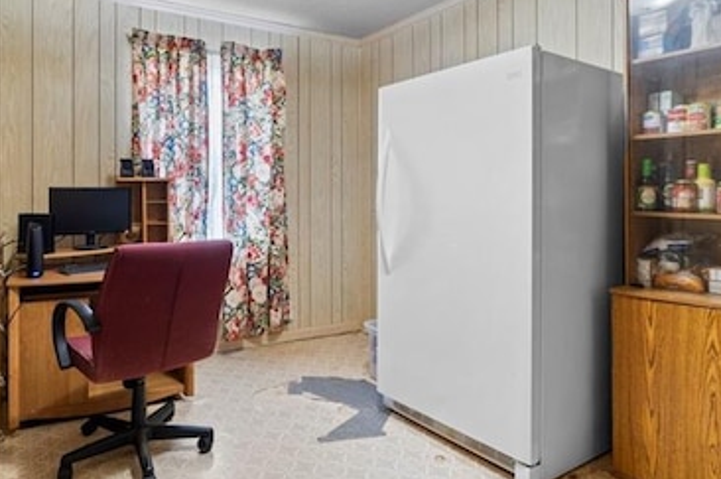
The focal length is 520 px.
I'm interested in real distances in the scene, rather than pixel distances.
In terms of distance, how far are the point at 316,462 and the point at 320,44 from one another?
3139 mm

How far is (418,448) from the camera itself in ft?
7.99

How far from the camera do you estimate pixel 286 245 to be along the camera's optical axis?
4.01 meters

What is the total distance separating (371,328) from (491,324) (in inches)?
48.3

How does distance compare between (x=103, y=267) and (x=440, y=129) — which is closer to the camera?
(x=440, y=129)

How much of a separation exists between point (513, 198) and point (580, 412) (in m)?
0.93

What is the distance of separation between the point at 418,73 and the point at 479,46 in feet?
1.91

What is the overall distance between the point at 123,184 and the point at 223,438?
178cm

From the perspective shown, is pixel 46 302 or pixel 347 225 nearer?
pixel 46 302

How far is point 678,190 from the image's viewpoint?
7.39ft

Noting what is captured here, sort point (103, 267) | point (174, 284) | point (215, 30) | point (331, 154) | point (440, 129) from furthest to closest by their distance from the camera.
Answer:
point (331, 154), point (215, 30), point (103, 267), point (440, 129), point (174, 284)

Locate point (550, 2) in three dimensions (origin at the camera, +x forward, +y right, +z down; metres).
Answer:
(2.95, 1.02, -1.31)

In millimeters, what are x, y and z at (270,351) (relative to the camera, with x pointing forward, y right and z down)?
(3783, -674, 800)

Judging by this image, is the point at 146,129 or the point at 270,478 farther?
the point at 146,129

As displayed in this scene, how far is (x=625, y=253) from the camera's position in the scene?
2.33m

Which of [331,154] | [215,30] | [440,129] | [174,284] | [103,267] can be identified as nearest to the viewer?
[174,284]

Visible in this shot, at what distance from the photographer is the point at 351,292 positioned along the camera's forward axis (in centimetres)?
445

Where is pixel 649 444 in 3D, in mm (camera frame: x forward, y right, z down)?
(2177, 1065, 763)

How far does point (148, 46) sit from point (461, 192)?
2.31m

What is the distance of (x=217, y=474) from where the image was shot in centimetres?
210

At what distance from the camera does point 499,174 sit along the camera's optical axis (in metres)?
2.15

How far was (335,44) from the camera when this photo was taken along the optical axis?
13.8ft

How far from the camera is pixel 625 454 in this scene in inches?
88.7
